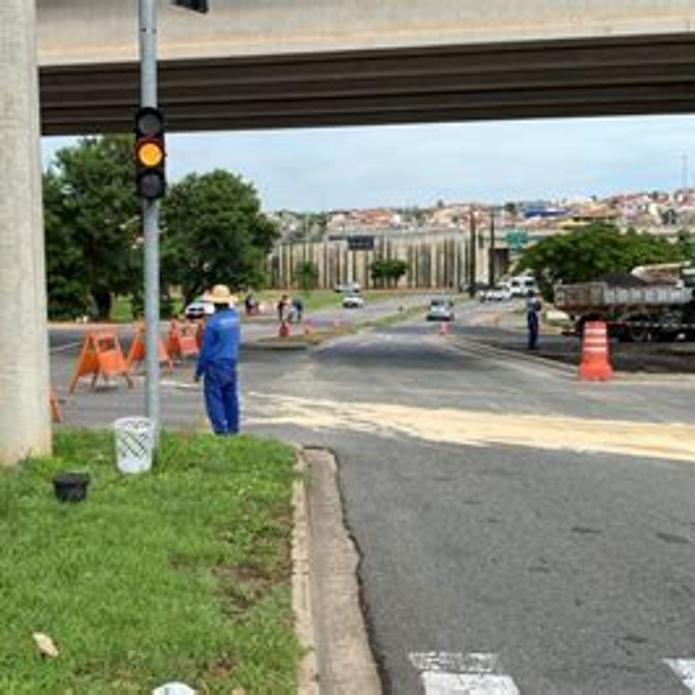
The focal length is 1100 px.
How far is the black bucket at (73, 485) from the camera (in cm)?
760.5
